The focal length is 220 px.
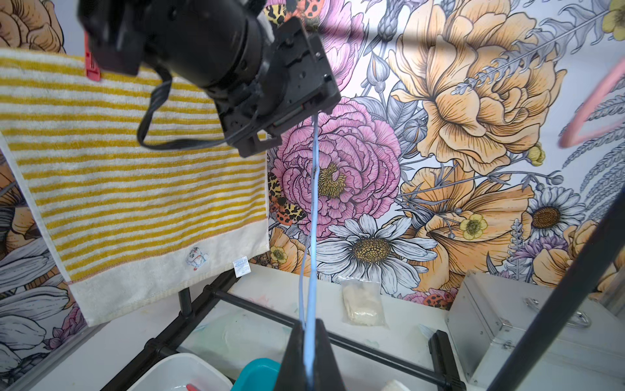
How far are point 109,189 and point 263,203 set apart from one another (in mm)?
272

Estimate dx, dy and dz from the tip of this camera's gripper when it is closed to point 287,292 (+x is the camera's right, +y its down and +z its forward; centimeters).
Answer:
(-5.5, 18.3, 52.7)

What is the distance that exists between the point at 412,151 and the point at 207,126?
0.447m

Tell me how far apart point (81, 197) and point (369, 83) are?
54.1cm

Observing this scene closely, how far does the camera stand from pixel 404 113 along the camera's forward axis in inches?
19.58

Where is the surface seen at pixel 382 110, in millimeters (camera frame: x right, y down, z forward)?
(176, -202, 504)

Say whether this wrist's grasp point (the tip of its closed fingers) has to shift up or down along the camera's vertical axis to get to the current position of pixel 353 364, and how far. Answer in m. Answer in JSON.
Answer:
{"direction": "down", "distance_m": 0.268}

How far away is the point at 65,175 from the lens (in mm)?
266

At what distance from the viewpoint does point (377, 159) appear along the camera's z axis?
0.543 m

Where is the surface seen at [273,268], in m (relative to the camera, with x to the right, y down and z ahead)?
(-0.107, 0.194, 0.704)

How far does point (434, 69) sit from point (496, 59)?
110 mm

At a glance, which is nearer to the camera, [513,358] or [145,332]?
[513,358]

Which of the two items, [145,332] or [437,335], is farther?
[437,335]

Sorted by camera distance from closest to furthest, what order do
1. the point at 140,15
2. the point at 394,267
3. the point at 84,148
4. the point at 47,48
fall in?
the point at 140,15, the point at 84,148, the point at 47,48, the point at 394,267

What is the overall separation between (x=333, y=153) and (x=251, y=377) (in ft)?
1.507

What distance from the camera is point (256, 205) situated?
501mm

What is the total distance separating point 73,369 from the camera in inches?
15.83

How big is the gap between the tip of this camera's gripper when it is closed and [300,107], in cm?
15.2

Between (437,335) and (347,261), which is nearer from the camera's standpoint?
(437,335)

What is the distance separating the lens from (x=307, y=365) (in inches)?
2.70

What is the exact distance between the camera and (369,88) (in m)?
0.497

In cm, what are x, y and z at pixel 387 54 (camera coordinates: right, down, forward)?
(17.4, -29.9, 46.8)

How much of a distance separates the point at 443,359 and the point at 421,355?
49 millimetres

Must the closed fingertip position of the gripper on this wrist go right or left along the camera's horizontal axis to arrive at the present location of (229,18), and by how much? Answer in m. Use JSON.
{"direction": "left", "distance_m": 0.040}

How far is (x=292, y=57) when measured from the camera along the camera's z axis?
178 millimetres

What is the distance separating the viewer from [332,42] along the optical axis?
0.483 m

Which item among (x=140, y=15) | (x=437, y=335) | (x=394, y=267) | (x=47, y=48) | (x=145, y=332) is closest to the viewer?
(x=140, y=15)
